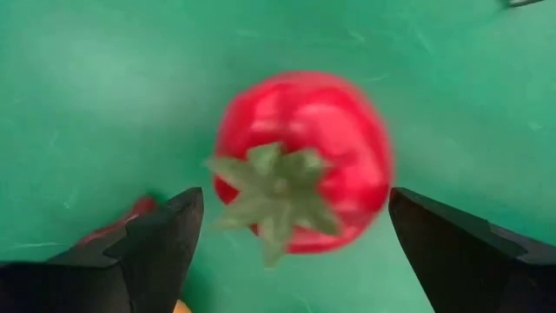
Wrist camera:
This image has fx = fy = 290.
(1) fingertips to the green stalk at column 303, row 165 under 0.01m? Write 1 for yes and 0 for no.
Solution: 0
